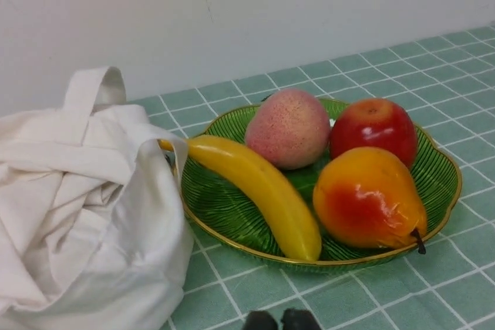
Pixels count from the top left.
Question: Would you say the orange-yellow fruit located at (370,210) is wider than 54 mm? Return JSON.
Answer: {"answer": true}

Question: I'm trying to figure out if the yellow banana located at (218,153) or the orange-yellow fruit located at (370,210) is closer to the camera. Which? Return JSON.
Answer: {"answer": "orange-yellow fruit"}

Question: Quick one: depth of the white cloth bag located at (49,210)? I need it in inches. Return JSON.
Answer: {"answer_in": 17.0}

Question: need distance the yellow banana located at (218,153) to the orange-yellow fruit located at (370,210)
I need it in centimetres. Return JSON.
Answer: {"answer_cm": 15.4}

